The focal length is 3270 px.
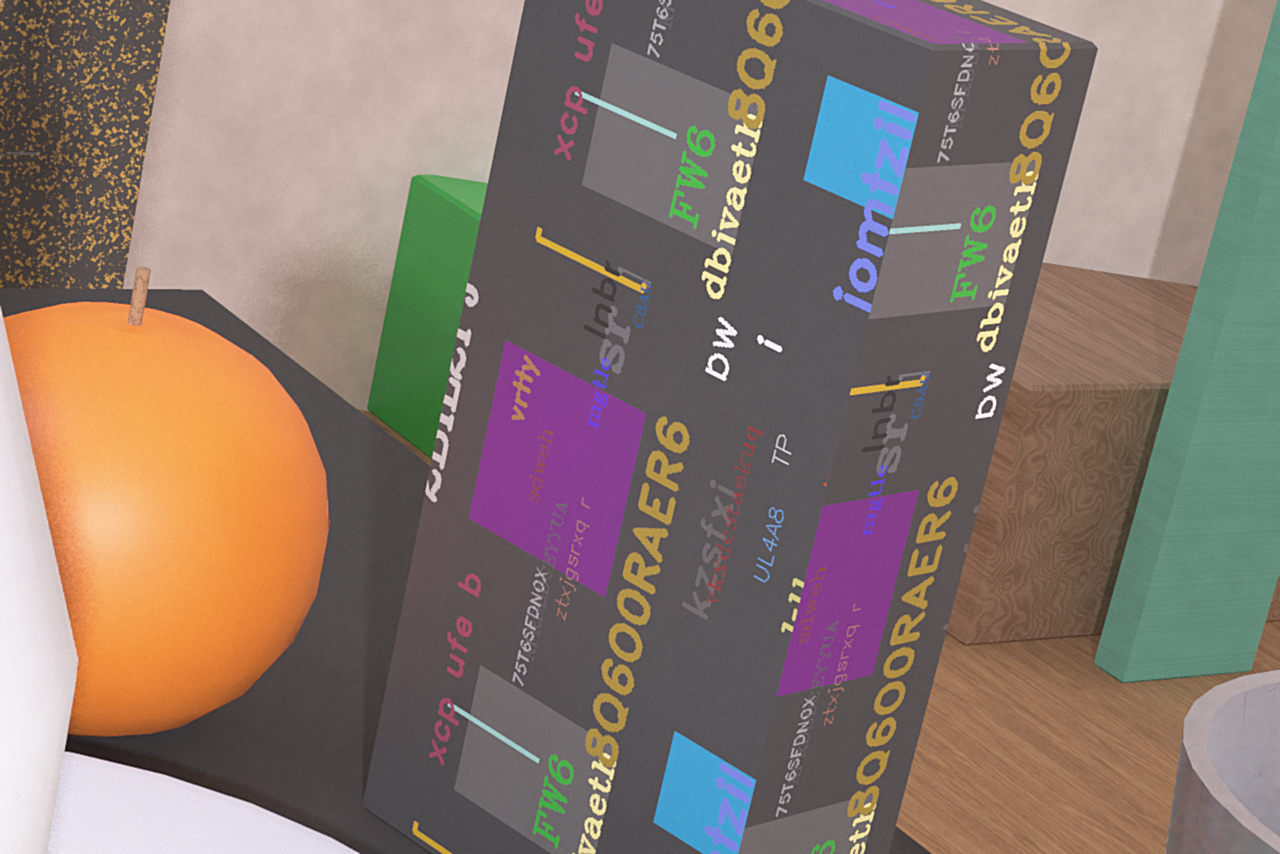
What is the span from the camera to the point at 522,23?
0.535m

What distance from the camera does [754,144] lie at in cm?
50.3

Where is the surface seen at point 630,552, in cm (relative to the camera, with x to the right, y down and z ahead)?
(-0.2, 2.0, 52.9)

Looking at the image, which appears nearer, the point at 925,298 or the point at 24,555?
the point at 24,555

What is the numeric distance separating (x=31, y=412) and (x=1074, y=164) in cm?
257.5

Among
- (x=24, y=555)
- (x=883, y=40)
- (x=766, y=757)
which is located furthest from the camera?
(x=766, y=757)

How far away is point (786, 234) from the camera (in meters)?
0.500

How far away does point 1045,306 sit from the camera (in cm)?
294.3

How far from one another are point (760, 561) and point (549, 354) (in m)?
0.055

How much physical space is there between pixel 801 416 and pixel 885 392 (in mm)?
13

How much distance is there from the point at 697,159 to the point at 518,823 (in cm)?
12.1

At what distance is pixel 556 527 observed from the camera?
54.1cm

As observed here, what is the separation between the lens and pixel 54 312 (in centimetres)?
57.5

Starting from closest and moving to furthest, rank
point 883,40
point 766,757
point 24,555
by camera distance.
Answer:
point 24,555
point 883,40
point 766,757

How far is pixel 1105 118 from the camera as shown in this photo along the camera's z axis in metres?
3.052

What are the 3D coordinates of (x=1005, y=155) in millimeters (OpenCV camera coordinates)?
(56, -41, 499)

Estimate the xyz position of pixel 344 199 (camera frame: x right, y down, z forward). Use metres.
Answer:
(-0.266, -0.205, 2.945)

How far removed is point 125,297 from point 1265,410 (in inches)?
79.42

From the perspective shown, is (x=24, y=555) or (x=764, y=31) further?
(x=764, y=31)

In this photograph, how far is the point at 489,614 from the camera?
1.817ft

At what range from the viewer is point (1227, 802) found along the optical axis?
1.304 feet

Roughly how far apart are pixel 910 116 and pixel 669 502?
3.11 inches
